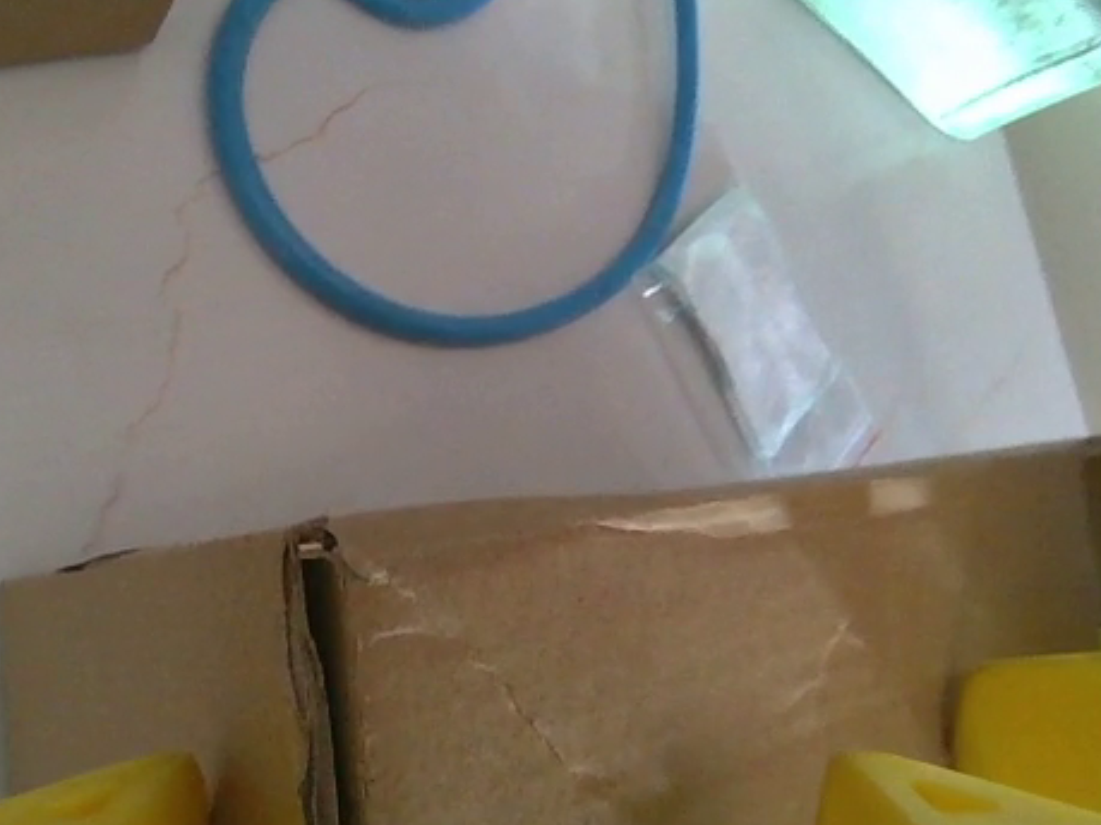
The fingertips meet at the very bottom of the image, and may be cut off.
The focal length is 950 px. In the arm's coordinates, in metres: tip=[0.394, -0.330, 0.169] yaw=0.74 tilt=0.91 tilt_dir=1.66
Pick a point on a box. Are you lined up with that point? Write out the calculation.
Box: pixel (622, 691)
Going straight down, the gripper lands at: (516, 802)
Error right in the image ≈ 0.009 m
Error up in the image ≈ 0.010 m
Image right, in the arm's axes = (cos(yaw), sin(yaw)) = (cos(0.74), sin(0.74)) = (0.738, 0.674)
Image up, in the arm's axes = (-sin(yaw), cos(yaw)) = (-0.674, 0.738)
Move = error right × image right + error up × image up = 0.009 × (0.738, 0.674) + 0.010 × (-0.674, 0.738) = (0.000, 0.013) m
New position = tip + move = (0.394, -0.330) + (0.000, 0.013) = (0.394, -0.317) m
Distance to move = √(0.000² + 0.013²) = 0.013 m
Lined up (within 0.02 m)? 0.013 < 0.02, so yes
